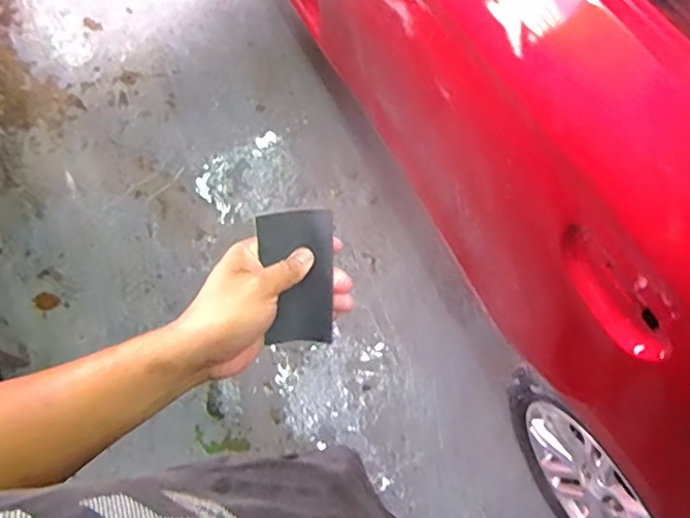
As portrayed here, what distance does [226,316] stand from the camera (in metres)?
0.437

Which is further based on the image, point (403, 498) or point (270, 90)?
point (270, 90)

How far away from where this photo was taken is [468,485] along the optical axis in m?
1.380

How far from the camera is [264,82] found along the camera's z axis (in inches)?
70.02

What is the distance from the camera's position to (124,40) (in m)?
1.841

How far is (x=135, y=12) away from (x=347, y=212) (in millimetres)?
978

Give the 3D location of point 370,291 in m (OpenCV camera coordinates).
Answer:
(0.070, 0.088, 1.572)

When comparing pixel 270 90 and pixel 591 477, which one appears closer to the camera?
pixel 591 477

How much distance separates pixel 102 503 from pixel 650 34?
1225mm

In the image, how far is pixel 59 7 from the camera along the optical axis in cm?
198.4

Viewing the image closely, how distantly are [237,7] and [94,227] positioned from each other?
831mm

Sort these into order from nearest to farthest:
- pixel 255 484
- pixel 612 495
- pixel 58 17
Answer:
pixel 255 484 → pixel 612 495 → pixel 58 17

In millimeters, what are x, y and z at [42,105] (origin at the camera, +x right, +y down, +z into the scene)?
(-932, -473, 1815)

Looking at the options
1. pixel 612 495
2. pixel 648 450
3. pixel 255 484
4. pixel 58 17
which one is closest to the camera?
pixel 255 484

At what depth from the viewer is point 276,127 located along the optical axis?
1753 millimetres

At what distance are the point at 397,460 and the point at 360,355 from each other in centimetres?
27.1

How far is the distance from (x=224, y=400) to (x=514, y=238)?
0.816 m

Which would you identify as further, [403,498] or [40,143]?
[40,143]

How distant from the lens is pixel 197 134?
175.3 centimetres

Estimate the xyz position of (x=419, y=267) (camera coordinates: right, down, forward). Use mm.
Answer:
(201, 24, 1560)

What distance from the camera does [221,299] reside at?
17.55 inches

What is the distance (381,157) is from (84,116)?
931 mm

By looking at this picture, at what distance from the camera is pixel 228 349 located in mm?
443
